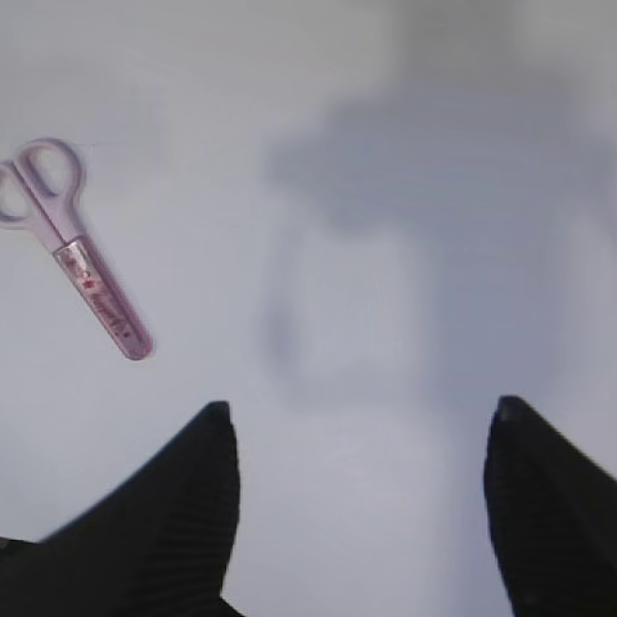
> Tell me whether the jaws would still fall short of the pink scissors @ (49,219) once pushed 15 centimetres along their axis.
Yes
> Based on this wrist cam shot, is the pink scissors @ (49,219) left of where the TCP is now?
Yes
